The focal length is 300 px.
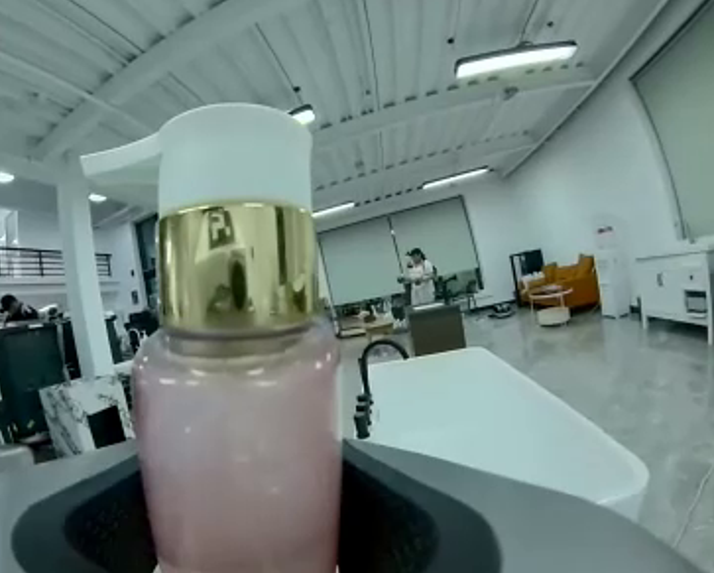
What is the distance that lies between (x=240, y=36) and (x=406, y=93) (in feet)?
6.350

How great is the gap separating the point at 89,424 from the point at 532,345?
15.006ft

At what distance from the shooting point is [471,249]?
19.347ft

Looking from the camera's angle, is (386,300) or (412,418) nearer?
(412,418)

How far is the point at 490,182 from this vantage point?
592.5 centimetres

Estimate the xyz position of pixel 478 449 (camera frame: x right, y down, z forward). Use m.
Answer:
(0.378, 0.459, 0.830)

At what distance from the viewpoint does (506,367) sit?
1.484 meters

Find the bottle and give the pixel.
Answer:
(235, 390)

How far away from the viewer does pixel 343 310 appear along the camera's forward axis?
6149 millimetres

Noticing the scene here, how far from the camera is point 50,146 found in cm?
150.3

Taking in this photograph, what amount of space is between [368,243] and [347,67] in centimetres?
378.0

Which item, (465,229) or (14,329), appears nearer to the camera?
(14,329)

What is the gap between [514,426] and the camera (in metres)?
0.919

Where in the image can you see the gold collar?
(238, 264)

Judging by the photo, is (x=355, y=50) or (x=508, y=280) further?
(x=508, y=280)

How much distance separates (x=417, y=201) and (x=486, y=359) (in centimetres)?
471.0

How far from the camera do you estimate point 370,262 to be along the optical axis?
19.787ft

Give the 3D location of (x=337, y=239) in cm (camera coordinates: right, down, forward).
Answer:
(-37.3, -94.8, 606.2)

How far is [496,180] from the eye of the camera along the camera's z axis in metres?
5.912
